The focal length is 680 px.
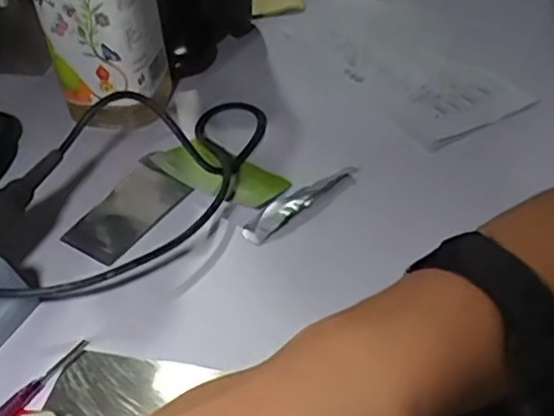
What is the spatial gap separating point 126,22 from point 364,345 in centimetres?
30.0

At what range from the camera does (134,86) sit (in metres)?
0.482

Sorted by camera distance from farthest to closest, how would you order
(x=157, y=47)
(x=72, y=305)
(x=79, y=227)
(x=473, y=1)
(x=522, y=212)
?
(x=473, y=1), (x=157, y=47), (x=79, y=227), (x=72, y=305), (x=522, y=212)

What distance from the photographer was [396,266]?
423 millimetres

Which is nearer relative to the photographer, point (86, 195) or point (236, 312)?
point (236, 312)

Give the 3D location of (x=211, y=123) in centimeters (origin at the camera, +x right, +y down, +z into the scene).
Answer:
(-4.9, -6.4, 50.8)

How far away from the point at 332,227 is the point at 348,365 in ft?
0.654

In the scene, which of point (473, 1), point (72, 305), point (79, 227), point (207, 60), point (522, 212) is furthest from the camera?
point (473, 1)

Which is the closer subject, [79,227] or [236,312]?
[236,312]

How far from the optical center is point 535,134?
0.491m

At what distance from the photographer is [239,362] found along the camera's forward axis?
1.201 feet

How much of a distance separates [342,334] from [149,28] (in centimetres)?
31.3

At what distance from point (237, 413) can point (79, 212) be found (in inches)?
10.37

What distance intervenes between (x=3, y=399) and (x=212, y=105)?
27.8cm

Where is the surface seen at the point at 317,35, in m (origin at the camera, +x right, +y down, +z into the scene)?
(0.035, -0.152, 0.599)

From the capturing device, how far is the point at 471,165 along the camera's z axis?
47.6 centimetres

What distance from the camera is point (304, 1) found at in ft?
2.138

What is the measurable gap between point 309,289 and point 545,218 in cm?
14.0

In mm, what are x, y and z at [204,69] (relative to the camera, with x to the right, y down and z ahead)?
(-61, -115, 562)

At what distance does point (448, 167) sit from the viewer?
47.0cm

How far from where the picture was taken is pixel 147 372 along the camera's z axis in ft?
1.133

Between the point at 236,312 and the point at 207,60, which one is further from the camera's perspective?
the point at 207,60

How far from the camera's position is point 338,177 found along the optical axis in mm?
450
